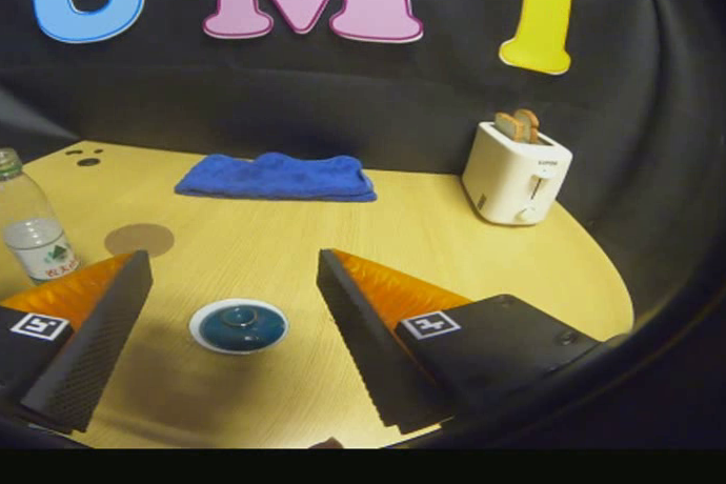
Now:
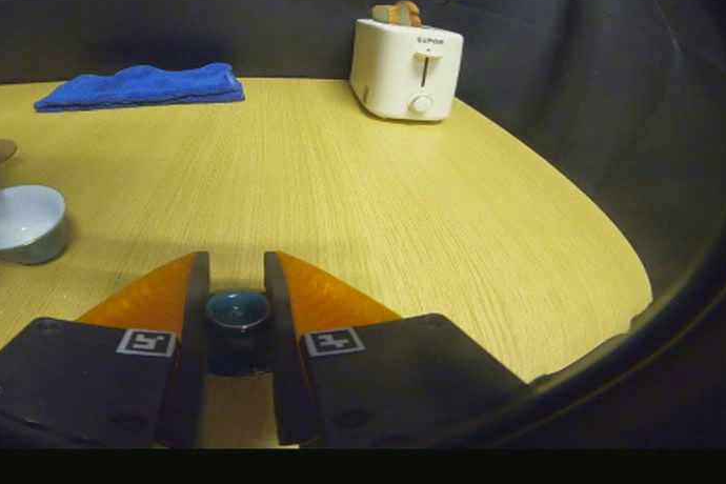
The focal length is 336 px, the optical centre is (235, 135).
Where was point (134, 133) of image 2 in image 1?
[287, 230]
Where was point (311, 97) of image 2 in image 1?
[431, 197]
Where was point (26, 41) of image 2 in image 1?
[157, 108]
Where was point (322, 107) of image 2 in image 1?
[442, 210]
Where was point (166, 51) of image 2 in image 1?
[304, 138]
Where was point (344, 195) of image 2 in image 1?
hidden
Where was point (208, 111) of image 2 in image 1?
[348, 211]
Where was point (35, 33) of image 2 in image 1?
[168, 102]
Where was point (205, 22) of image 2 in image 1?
[346, 116]
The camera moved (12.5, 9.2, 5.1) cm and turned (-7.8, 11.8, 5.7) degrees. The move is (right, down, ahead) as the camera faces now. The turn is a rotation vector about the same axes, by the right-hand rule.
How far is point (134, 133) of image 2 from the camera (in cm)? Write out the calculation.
Same point in image 1: (287, 230)
Lens distortion: too large to triangulate
Depth ≈ 43.8 cm
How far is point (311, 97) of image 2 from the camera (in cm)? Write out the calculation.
Same point in image 1: (431, 197)
Lens distortion: too large to triangulate
Depth ≈ 55.4 cm
